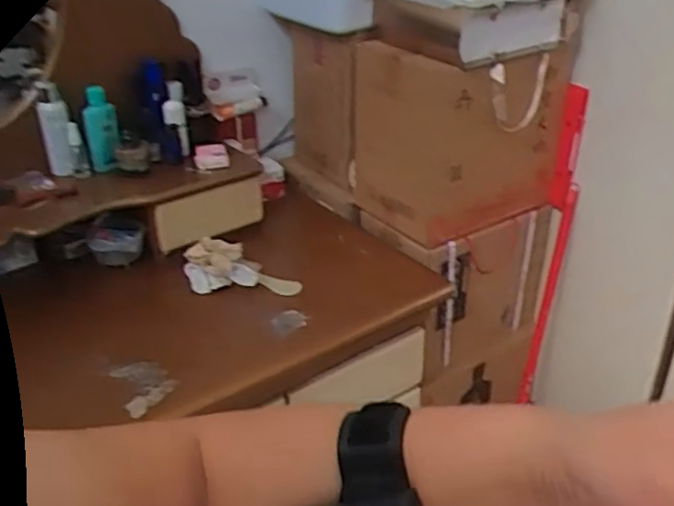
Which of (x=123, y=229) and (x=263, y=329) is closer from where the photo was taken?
(x=263, y=329)

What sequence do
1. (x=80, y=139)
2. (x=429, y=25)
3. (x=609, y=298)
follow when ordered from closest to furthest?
(x=429, y=25) → (x=80, y=139) → (x=609, y=298)

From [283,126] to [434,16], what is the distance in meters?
0.50

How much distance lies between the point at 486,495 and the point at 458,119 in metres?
0.87

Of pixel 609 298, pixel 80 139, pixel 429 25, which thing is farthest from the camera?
pixel 609 298

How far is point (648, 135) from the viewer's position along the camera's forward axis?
4.577 feet

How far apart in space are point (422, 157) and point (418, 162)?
0.92 inches

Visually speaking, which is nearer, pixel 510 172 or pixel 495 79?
pixel 495 79

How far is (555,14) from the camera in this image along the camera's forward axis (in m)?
1.16

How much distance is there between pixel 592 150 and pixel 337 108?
1.765ft

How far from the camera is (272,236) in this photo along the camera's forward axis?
1352mm

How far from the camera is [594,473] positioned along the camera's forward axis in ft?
0.96

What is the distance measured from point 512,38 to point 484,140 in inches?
6.65

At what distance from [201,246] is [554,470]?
0.93 metres

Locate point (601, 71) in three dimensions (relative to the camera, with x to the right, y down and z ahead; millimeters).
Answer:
(491, -336, 1302)

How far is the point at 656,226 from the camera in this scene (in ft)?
4.95

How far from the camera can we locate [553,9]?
1151mm

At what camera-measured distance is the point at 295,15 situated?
3.983 ft

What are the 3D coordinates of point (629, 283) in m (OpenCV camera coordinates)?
(0.659, 0.069, 1.577)

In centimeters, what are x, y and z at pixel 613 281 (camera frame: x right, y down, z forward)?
(62.7, 6.5, 159.0)

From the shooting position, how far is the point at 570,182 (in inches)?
52.89

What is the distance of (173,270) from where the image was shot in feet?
3.91

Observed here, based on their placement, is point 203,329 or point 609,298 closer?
point 203,329
